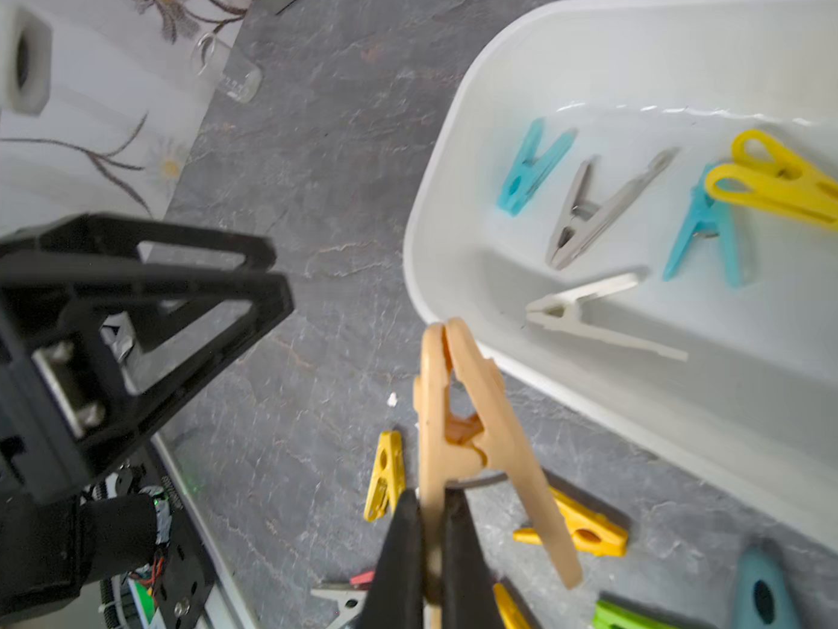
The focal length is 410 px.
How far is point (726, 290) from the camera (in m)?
0.19
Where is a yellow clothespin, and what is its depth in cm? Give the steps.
Pixel: (784, 186)
Edges: (783, 216), (799, 157)
Span in pixels = √((799 - 783)² + (216 - 157)²) = 61 px
Real span ≈ 2.5 cm
Distance = focal length · real span / span in pixels = 410 · 2.5 / 61 = 16.8 cm
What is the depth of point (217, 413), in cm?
40.3
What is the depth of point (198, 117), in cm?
57.7
